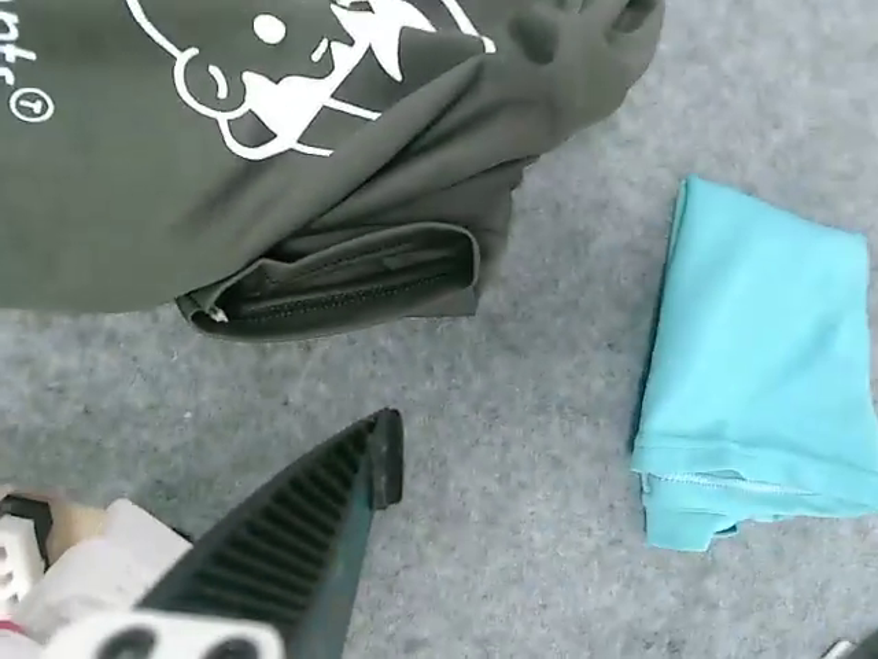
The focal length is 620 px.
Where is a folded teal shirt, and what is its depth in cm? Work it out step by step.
Location: (762, 386)
Edge pixels: (754, 198), (754, 521)
Apparent span = 521 − 198 = 323 px
Physical span ≈ 16.3 cm
Depth = focal length × physical span ÷ apparent span = 620 × 16.3 ÷ 323 = 31.3 cm
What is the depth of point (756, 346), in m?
0.313
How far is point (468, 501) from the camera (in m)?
0.286
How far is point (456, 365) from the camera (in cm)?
27.8
